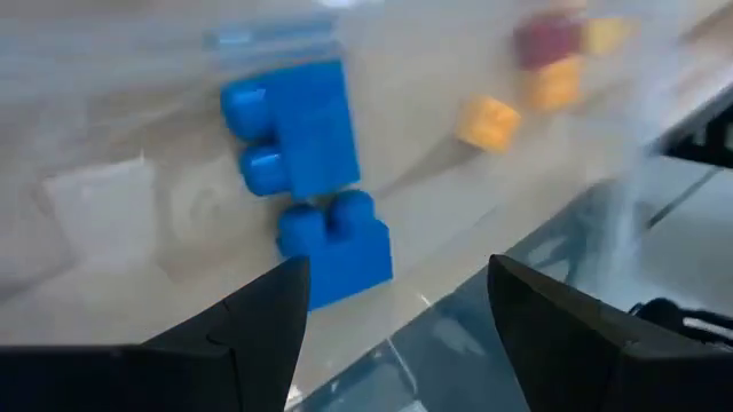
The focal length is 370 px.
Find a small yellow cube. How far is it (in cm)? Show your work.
Pixel: (489, 121)
Edge pixels: (463, 113), (513, 133)
Apparent span = √((513 − 463)² + (133 − 113)²) = 54 px
Actual span ≈ 3.7 cm
Distance = focal length × actual span ÷ apparent span = 370 × 3.7 ÷ 54 = 25.4 cm
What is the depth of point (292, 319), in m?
0.089
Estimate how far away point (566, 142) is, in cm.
32.6
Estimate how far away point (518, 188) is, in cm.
32.0
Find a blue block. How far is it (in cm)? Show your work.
Pixel: (339, 236)
Edge pixels: (323, 213), (355, 293)
Apparent span = √((355 − 323)² + (293 − 213)²) = 86 px
Actual span ≈ 5.5 cm
Distance = focal length × actual span ÷ apparent span = 370 × 5.5 ÷ 86 = 23.7 cm
